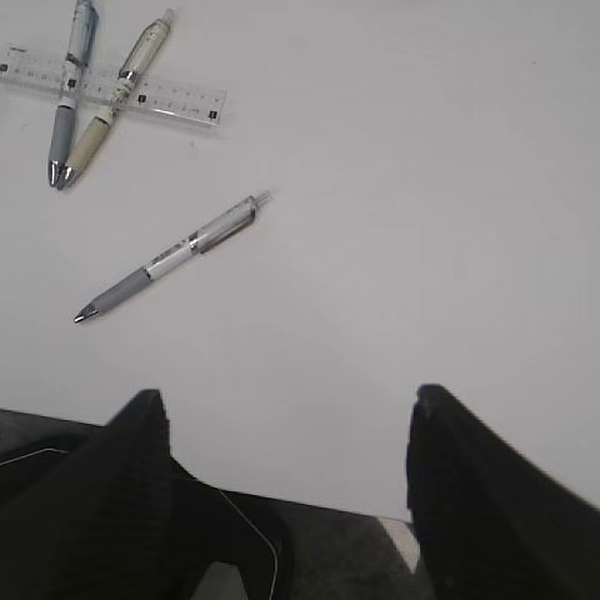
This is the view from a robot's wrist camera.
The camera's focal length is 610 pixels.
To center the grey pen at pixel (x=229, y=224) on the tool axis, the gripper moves 3 cm to the left and 6 cm down.
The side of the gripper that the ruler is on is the left.
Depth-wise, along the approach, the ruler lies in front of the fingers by 35 cm.
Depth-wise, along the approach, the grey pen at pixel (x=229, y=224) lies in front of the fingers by 28 cm.
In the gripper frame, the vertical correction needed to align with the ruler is 3 cm up.
